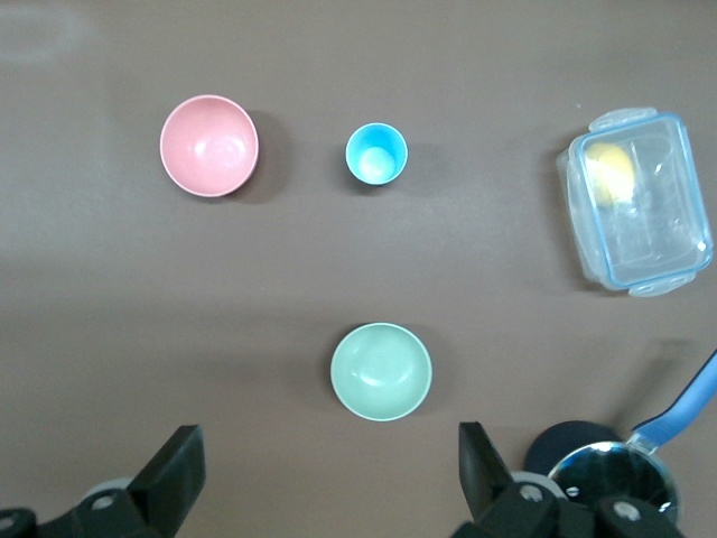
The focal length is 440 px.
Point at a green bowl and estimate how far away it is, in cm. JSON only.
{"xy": [382, 372], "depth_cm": 62.7}
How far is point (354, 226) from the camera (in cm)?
62.6
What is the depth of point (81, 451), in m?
0.671
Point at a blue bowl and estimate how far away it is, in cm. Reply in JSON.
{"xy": [376, 150], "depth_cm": 61.6}
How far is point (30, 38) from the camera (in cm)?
63.9
